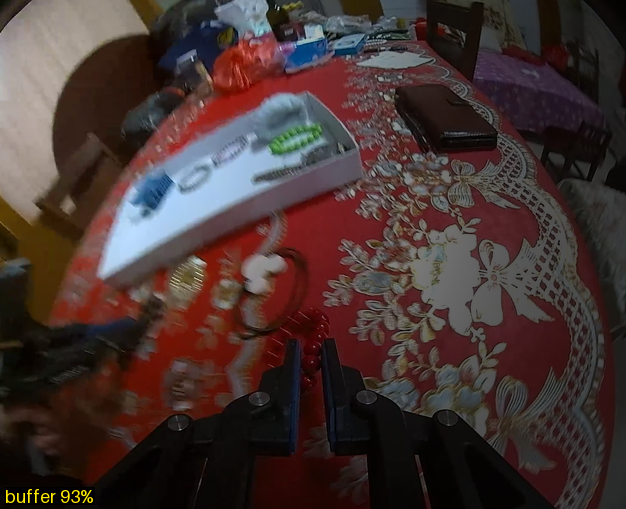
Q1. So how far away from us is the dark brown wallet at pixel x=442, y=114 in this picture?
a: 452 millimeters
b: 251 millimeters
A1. b

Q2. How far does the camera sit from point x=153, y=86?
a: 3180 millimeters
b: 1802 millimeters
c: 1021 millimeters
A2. c

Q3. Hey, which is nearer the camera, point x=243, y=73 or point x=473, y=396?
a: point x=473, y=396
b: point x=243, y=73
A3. a

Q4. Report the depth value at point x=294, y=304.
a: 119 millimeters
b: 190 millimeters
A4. b

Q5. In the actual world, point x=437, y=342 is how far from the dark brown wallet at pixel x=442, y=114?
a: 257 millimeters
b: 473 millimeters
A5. a

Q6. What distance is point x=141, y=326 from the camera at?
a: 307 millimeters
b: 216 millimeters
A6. b

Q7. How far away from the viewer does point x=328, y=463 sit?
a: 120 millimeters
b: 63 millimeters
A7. a

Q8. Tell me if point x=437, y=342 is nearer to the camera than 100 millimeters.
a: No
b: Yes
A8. a

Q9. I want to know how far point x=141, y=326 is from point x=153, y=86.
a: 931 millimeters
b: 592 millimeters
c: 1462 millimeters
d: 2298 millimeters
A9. c

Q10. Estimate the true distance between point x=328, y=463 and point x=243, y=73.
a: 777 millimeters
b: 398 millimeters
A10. a

